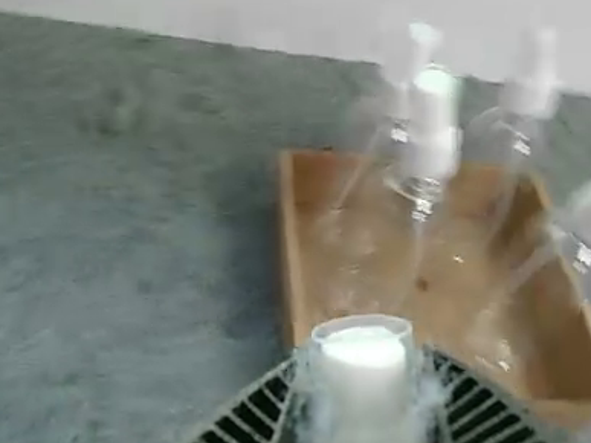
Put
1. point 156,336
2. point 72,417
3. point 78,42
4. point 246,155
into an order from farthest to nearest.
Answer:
point 78,42
point 246,155
point 156,336
point 72,417

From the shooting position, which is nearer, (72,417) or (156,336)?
(72,417)

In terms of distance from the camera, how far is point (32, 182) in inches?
14.74

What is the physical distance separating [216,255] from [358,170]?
3.63 inches

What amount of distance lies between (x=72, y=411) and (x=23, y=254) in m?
0.09

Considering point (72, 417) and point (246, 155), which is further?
point (246, 155)

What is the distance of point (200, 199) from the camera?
384 millimetres

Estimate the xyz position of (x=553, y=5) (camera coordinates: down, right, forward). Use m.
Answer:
(-0.143, 0.171, 0.457)

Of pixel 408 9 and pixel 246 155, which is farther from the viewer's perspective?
pixel 408 9

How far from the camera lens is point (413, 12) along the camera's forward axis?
1.529 feet

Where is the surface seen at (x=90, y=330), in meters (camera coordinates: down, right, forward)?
(0.050, -0.093, 0.323)

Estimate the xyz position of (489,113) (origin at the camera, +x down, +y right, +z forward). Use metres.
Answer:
(-0.075, 0.135, 0.478)

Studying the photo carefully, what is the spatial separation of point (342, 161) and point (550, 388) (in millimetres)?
164

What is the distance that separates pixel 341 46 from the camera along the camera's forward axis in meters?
0.49

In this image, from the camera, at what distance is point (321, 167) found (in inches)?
15.36

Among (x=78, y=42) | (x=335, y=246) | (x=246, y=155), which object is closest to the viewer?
(x=335, y=246)

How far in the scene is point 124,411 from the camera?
30.0 centimetres

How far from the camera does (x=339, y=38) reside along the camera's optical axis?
1.578 ft

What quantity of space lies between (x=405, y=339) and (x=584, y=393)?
0.816 feet

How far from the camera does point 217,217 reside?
37.7 cm

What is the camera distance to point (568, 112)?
493 mm

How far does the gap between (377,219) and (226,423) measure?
0.29 m

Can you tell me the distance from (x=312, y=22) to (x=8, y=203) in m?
0.23
